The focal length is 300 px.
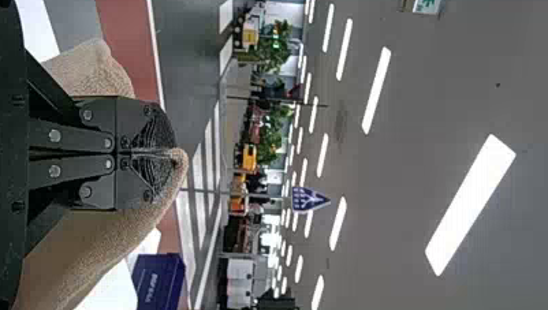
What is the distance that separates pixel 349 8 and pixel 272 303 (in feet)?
20.37

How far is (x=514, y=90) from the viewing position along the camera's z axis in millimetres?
1853

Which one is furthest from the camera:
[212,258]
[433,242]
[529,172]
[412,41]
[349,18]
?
[212,258]

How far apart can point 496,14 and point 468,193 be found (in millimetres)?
1299

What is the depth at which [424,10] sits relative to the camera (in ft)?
8.86

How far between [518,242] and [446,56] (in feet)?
5.43

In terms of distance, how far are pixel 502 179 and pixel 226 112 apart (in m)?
6.53

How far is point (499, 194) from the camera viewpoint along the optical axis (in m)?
1.92

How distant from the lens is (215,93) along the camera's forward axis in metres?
6.23

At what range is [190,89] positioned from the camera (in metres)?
4.33

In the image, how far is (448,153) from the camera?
2.50 m

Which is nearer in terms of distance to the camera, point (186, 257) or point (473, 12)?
point (473, 12)

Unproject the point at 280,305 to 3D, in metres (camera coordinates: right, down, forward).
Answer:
(0.135, 2.937, 5.768)

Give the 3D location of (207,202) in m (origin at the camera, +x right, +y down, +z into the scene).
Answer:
(-1.370, 0.981, 6.085)

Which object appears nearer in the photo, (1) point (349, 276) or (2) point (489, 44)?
(2) point (489, 44)

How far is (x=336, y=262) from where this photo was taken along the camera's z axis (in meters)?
5.68

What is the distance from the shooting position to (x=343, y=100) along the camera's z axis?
611.7 cm

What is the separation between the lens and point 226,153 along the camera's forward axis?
8.26 metres

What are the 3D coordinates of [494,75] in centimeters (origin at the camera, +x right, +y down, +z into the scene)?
(153.9, -55.5, 203.3)

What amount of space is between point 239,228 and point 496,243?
310.69 inches

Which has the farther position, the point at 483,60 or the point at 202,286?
the point at 202,286

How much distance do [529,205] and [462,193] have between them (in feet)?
1.86

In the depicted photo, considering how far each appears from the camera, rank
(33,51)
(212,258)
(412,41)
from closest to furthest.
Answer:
(33,51) < (412,41) < (212,258)
